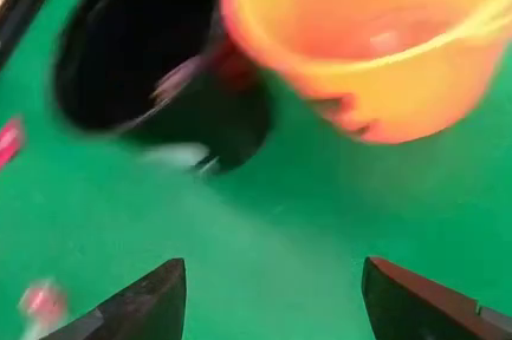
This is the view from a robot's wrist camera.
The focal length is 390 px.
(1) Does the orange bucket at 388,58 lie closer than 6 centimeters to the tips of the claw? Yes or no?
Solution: No
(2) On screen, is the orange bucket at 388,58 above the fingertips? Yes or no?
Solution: Yes
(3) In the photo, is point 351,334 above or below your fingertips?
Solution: Below
